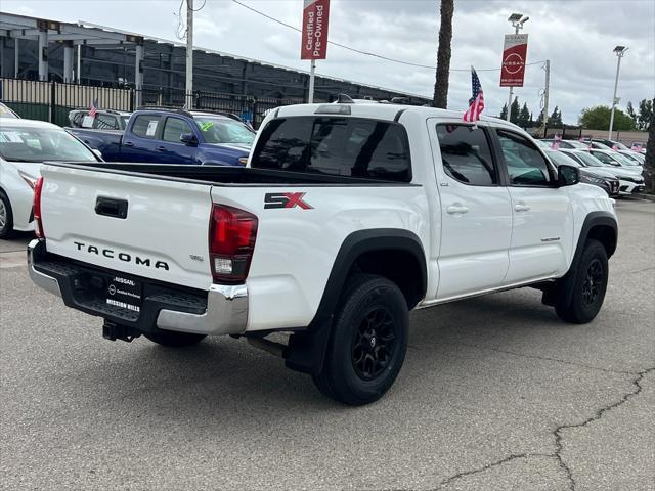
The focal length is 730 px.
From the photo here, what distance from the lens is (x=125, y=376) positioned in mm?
4973

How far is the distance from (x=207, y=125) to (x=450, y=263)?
9513 mm

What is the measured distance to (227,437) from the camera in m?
4.07

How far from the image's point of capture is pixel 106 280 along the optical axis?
433 centimetres

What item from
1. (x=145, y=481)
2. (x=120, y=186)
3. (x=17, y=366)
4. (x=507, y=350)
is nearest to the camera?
(x=145, y=481)

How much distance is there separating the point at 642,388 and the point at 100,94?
27.1m

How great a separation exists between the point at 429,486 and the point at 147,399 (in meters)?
1.92

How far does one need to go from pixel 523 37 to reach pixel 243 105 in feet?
33.7

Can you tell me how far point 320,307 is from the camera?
4160 millimetres

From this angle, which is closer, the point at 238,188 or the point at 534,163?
the point at 238,188

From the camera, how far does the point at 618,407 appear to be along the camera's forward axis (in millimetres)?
4828

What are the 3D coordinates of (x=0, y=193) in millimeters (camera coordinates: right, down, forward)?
(-4296, -679, 9578)

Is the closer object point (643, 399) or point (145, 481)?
point (145, 481)

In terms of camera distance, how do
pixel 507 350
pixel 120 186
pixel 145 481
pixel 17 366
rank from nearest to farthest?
1. pixel 145 481
2. pixel 120 186
3. pixel 17 366
4. pixel 507 350

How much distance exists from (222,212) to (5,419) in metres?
1.79

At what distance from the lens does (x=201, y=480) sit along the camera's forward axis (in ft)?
11.6

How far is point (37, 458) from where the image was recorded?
12.1ft

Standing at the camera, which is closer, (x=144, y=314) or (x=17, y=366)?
(x=144, y=314)

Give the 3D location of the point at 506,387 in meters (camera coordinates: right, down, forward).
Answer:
(1.25, 0.99, 5.11)

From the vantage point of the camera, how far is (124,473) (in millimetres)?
3576

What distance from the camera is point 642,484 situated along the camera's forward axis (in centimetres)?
375

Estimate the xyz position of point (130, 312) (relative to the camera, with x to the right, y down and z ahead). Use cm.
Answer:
(-113, 38, 418)

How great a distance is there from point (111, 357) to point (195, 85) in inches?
1802
